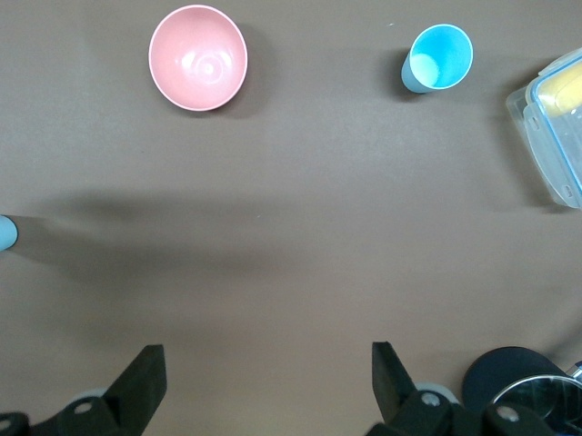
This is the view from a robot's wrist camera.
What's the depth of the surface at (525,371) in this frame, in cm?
50.3 cm.
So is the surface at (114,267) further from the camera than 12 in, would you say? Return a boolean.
True
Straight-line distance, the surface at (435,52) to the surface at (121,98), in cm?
About 46.3 cm apart.
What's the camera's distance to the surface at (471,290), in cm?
55.5 cm from the camera.
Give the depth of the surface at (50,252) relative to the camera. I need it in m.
0.580 m or so.
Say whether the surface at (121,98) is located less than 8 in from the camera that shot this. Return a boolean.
False
